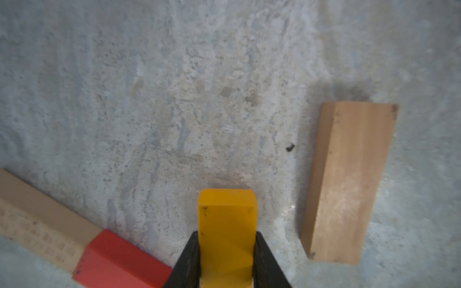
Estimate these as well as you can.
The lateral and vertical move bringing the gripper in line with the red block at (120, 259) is 0.063 m left and 0.010 m down.
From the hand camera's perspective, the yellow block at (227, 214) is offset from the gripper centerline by 0.028 m up.
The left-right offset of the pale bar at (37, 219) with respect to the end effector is 0.106 m left.
